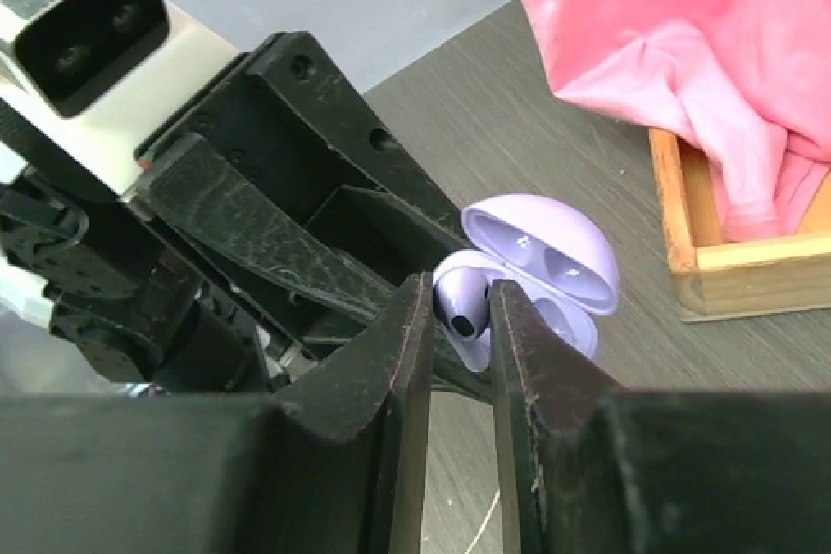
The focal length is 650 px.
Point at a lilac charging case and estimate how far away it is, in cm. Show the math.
Pixel: (533, 240)
Opposite edges: (463, 225), (616, 299)
Apparent size = sqrt((616 - 463)**2 + (299 - 225)**2) = 170 px
Real size ~ 4.6 cm
Distance from the camera = focal length * real size / apparent size = 650 * 4.6 / 170 = 17.6 cm
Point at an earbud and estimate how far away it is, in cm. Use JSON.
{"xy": [459, 290], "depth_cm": 14.1}
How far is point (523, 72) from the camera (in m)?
0.598
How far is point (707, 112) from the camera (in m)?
0.401
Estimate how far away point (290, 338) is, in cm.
21.1
